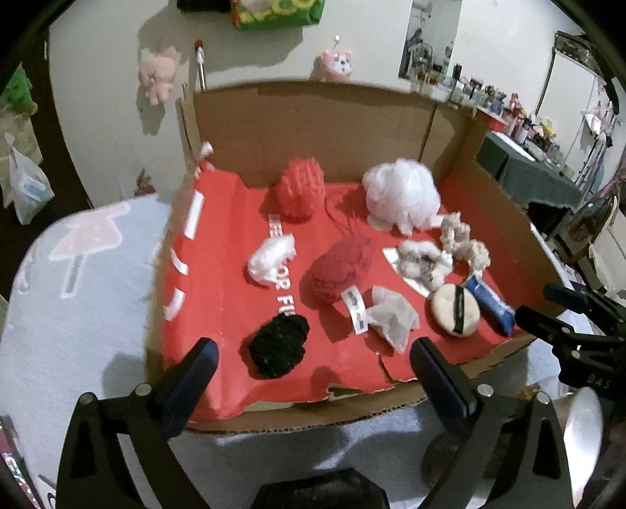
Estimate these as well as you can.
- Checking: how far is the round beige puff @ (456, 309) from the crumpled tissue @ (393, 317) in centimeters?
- 7.0 centimeters
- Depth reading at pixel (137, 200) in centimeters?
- 26.7 centimeters
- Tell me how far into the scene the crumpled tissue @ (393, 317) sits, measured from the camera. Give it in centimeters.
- 17.2 centimeters
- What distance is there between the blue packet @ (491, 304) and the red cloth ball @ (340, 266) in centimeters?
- 16.4 centimeters
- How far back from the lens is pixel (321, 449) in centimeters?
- 13.2 centimeters
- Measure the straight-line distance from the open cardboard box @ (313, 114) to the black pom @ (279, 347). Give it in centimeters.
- 23.3 centimeters
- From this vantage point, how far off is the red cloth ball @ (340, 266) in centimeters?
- 18.1 centimeters
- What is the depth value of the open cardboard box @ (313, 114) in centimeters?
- 22.1 centimeters
